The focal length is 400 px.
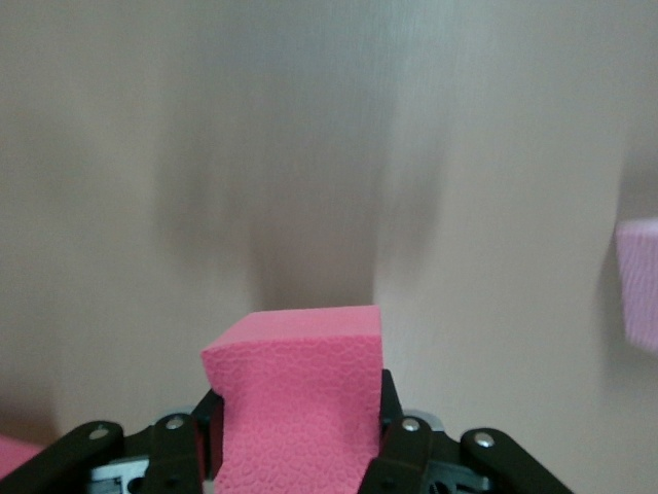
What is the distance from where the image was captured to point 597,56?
0.196 meters

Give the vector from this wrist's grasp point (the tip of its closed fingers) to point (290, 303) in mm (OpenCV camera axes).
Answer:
(-12, -35, 48)

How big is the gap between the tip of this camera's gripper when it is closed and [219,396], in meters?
0.043

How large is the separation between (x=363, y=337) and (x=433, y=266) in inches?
3.83

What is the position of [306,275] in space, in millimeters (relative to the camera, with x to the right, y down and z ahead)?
(-13, 13, 210)

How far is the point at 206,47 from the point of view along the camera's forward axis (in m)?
0.197

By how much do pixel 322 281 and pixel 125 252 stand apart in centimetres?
10.5

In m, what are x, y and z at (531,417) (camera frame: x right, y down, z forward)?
(0.110, 0.092, 0.218)

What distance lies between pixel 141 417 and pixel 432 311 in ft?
0.562

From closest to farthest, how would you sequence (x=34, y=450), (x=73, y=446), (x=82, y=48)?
(x=73, y=446), (x=82, y=48), (x=34, y=450)

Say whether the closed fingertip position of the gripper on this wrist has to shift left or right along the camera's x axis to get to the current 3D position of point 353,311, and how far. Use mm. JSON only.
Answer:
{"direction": "right", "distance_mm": 19}

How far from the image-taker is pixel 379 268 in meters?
0.210

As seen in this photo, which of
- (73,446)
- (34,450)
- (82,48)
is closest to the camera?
(73,446)

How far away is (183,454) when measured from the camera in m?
0.094

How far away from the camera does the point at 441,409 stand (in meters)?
0.218

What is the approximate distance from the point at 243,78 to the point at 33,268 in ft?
0.494

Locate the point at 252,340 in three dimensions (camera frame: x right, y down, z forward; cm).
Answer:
(-2.6, 2.8, 12.8)

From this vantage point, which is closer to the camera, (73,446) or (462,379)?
(73,446)

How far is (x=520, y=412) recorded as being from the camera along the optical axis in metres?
0.218

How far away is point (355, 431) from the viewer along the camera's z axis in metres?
0.124

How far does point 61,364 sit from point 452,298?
217 millimetres

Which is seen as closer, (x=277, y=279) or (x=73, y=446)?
(x=73, y=446)

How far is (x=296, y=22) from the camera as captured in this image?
0.641ft

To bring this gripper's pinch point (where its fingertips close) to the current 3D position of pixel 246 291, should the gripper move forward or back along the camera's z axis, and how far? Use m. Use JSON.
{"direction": "forward", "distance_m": 0.048}

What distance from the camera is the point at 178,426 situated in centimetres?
11.3
